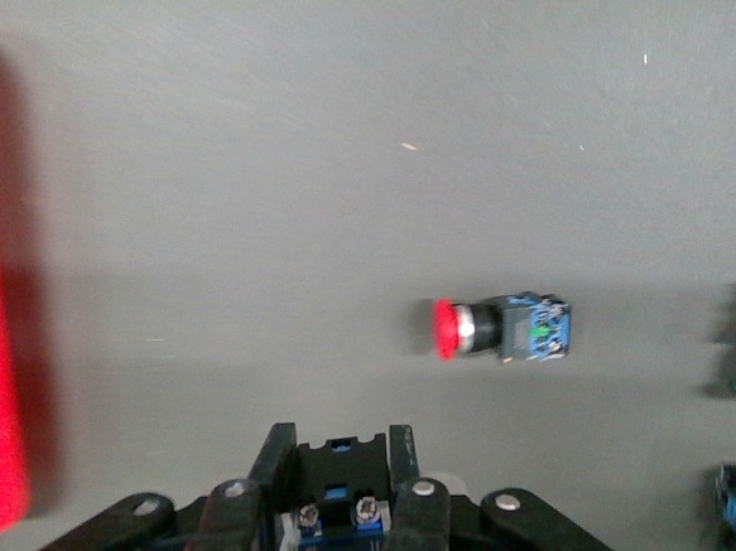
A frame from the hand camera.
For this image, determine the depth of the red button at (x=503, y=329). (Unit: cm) 28.9
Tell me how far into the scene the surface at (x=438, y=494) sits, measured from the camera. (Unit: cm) 11.4
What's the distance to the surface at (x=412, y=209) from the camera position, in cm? 30.6
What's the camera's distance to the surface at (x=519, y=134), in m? 0.294
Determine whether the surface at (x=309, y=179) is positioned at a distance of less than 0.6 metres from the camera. yes
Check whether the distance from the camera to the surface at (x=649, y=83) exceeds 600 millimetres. no
